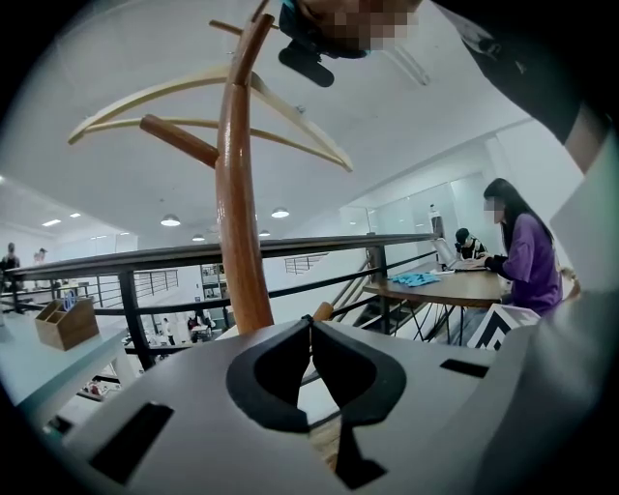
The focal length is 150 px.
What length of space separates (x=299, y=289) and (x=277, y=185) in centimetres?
420.2

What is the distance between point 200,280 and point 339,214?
7129mm

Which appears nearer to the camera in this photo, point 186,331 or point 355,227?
point 355,227

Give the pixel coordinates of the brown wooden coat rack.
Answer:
(242, 192)

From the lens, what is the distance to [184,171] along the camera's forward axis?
2.858 metres

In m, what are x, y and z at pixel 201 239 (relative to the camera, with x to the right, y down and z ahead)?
(-4.823, -0.401, 5.722)

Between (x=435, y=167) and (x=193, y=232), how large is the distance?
27.559ft

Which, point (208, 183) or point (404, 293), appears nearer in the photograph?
point (404, 293)

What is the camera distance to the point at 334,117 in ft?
7.373

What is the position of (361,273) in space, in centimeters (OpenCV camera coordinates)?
(32.2, 15.5, 86.8)

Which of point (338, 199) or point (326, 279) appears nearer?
point (326, 279)

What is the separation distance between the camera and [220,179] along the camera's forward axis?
110 millimetres

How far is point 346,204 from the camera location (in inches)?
137.53

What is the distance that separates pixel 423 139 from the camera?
158.4cm

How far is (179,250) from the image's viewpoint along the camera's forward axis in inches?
17.66

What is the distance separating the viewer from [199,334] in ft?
17.528

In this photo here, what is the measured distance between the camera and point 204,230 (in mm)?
5589

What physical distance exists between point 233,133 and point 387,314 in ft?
4.192
